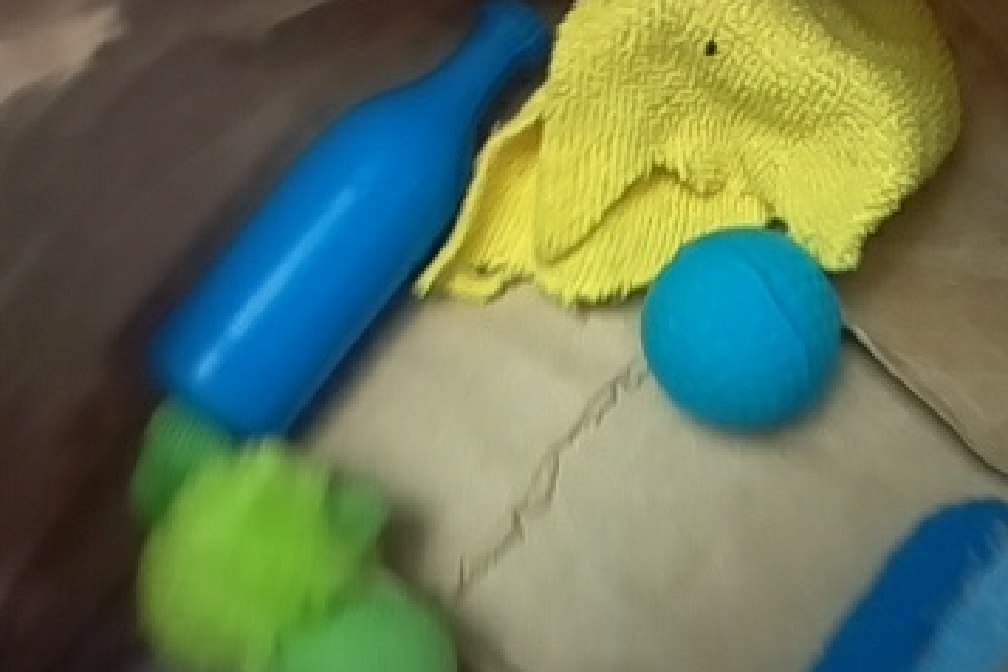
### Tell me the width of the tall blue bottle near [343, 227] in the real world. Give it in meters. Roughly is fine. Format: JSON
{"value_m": 0.03}

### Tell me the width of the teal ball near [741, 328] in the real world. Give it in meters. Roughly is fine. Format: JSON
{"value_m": 0.04}

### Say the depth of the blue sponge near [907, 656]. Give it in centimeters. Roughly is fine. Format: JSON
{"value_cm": 18}

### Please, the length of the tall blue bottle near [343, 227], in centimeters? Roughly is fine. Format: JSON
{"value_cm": 11}

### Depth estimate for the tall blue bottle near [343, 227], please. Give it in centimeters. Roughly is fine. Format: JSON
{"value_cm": 19}

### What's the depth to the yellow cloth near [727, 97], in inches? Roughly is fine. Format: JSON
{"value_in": 8}

